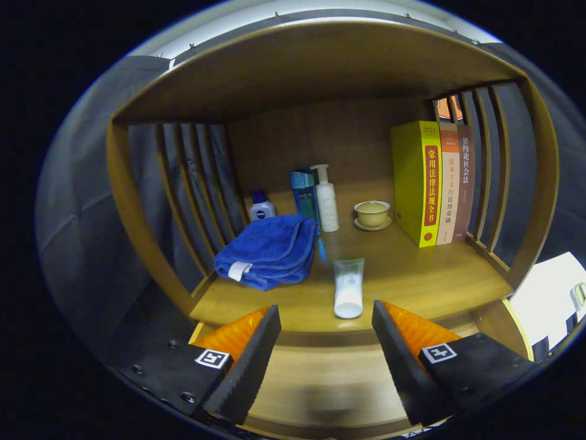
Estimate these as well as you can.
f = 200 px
- Is the point at (x=301, y=330) farther from the camera than the point at (x=271, y=310), or is it the other way around?
- The point at (x=301, y=330).
- Could you estimate how far the point at (x=242, y=112) is from the camera?
- 40.8 cm.
- Let me know the depth of the point at (x=238, y=192).
- 52.4 cm.
